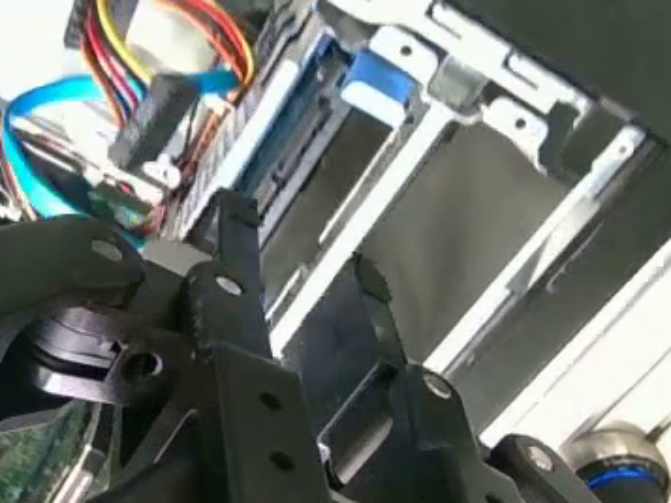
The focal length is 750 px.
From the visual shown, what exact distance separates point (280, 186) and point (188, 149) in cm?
8.4

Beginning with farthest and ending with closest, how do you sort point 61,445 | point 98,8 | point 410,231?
point 61,445 > point 410,231 > point 98,8

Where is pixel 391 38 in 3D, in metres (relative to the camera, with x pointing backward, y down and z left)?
(-0.186, -0.051, -0.013)

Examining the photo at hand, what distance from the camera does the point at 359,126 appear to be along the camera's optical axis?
0.663 ft

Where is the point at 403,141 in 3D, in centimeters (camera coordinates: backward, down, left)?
(-20.6, -2.9, -1.7)

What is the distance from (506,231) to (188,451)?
190 mm

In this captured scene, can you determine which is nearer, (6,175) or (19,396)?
(19,396)

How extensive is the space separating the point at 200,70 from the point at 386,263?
12.2cm

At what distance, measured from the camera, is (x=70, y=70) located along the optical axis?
336 mm

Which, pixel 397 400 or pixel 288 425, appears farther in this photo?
pixel 397 400

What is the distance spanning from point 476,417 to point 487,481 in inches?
5.01

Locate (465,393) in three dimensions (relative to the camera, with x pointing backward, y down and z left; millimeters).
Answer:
(-219, 41, -37)

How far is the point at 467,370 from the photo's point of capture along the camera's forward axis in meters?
0.217

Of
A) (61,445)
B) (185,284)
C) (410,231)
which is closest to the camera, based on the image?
(185,284)

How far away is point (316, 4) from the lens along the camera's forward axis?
218 millimetres

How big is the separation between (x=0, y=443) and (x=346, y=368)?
35.0 centimetres

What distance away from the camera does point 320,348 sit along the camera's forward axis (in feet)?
0.465

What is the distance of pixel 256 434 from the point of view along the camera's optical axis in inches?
3.22

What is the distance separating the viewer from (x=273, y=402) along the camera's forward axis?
9.0 cm

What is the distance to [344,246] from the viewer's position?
216 millimetres

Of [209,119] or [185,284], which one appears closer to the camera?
[185,284]

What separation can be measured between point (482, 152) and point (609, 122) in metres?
0.118

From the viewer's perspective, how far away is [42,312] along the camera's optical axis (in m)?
0.091
